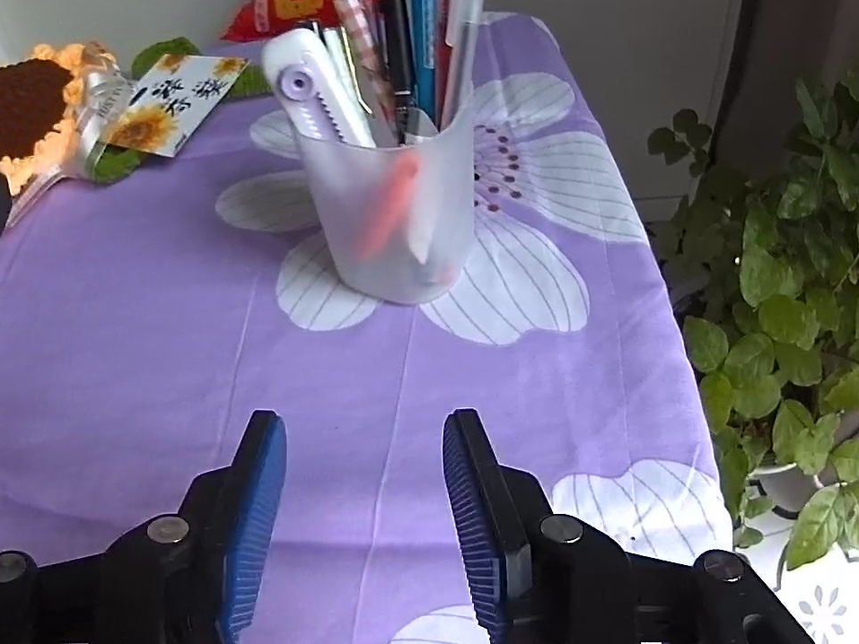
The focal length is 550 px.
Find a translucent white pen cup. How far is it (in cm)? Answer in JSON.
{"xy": [394, 209], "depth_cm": 21.7}
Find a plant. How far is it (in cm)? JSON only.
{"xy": [843, 294], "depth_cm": 35.8}
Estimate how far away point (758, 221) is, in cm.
37.2
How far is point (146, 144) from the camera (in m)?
0.354
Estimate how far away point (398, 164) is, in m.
0.198
